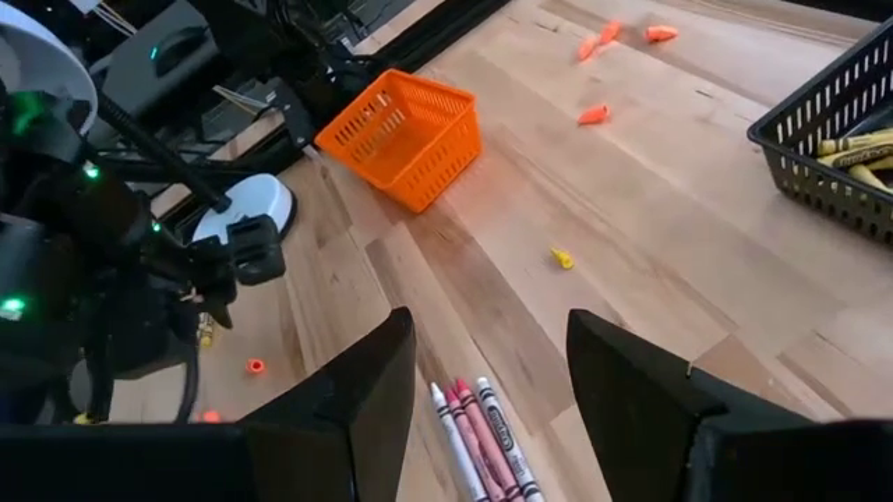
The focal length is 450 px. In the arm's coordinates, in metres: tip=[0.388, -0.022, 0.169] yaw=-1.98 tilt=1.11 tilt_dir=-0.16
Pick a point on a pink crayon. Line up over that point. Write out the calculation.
Pink crayon: pixel (494, 458)
Where the gripper would land: (631, 483)
Gap right in the image ≈ -0.072 m
Gap up in the image ≈ 0.019 m
Image right, in the arm's axes = (cos(yaw), sin(yaw)) = (cos(-1.98), sin(-1.98)) = (-0.398, -0.917)
Image up, in the arm's axes = (-sin(yaw), cos(yaw)) = (0.917, -0.398)
Move = gap right * image right + gap up * image up = -0.072 * (-0.398, -0.917) + 0.019 * (0.917, -0.398) = (0.046, 0.058) m
Goal = tip + move = (0.388, -0.022) + (0.046, 0.058) = (0.434, 0.036) m
Length of the move = sqrt(0.046^2 + 0.058^2) = 0.074 m
Lined up before the move (within 0.02 m)? 0.074 >= 0.02, so no
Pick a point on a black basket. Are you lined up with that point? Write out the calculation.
Black basket: pixel (839, 106)
Where the gripper would land: (631, 483)
Gap right in the image ≈ 0.169 m
Gap up in the image ≈ 0.180 m
Image right, in the arm's axes = (cos(yaw), sin(yaw)) = (cos(-1.98), sin(-1.98)) = (-0.398, -0.917)
Image up, in the arm's axes = (-sin(yaw), cos(yaw)) = (0.917, -0.398)
Move = gap right * image right + gap up * image up = 0.169 * (-0.398, -0.917) + 0.180 * (0.917, -0.398) = (0.098, -0.227) m
Goal = tip + move = (0.388, -0.022) + (0.098, -0.227) = (0.486, -0.249) m
Length of the move = sqrt(0.098^2 + (-0.227)^2) = 0.247 m
Lined up (within 0.02 m)? 0.247 >= 0.02, so no
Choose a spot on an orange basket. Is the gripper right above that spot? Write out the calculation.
Orange basket: pixel (401, 137)
Where the gripper would land: (631, 483)
Gap right in the image ≈ -0.155 m
Gap up in the image ≈ 0.357 m
Image right, in the arm's axes = (cos(yaw), sin(yaw)) = (cos(-1.98), sin(-1.98)) = (-0.398, -0.917)
Image up, in the arm's axes = (-sin(yaw), cos(yaw)) = (0.917, -0.398)
Move = gap right * image right + gap up * image up = -0.155 * (-0.398, -0.917) + 0.357 * (0.917, -0.398) = (0.389, 0.000) m
Goal = tip + move = (0.388, -0.022) + (0.389, 0.000) = (0.777, -0.022) m
Length of the move = sqrt(0.389^2 + 0.000^2) = 0.389 m
Lined up (within 0.02 m)? 0.389 >= 0.02, so no
